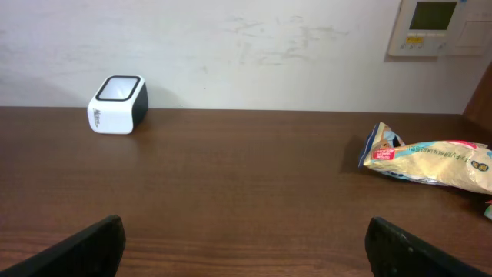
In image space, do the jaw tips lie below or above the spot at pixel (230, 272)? Above
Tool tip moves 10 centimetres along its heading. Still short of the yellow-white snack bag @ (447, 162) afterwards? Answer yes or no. Yes
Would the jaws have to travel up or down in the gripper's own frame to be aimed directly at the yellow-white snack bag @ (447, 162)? Down
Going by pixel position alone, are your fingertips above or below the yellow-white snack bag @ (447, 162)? Below
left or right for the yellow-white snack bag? Right
